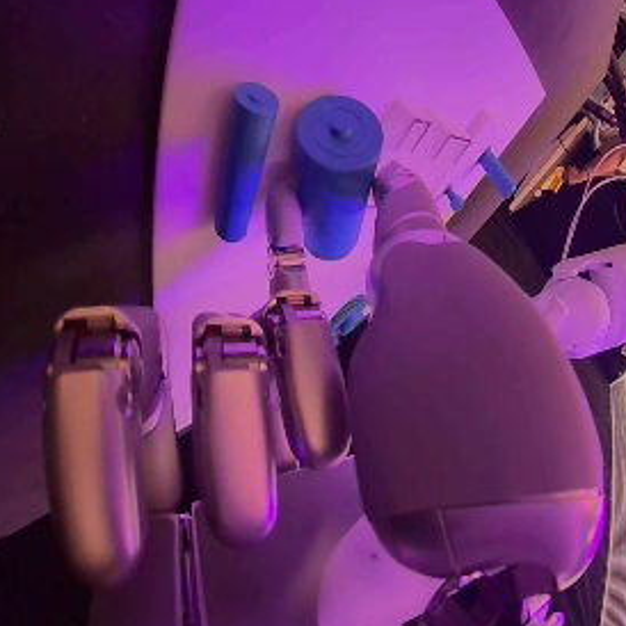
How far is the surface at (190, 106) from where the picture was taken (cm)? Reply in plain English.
The z-distance from the camera to the surface at (190, 106) is 8.2 cm.
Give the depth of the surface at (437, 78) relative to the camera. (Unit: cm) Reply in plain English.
The surface at (437, 78) is at a depth of 13.7 cm.
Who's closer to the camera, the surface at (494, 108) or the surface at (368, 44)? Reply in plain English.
Of the surface at (494, 108) and the surface at (368, 44), the shallower in depth is the surface at (368, 44).
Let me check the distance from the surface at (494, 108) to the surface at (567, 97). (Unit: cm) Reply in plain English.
Straight-line distance, the surface at (494, 108) to the surface at (567, 97): 31.0 cm.
